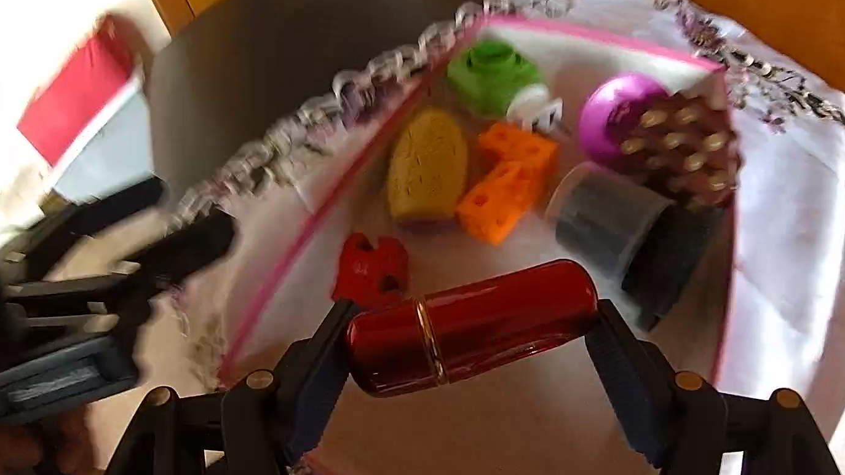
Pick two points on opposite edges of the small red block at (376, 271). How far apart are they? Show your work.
Actual size ≈ 3.5 cm
Edge pixels: (337, 264), (410, 278)
Size in pixels = √((410 − 337)² + (278 − 264)²) = 74 px
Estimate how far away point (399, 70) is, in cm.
28.5
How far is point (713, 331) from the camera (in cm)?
12.2
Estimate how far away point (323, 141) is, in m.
0.246
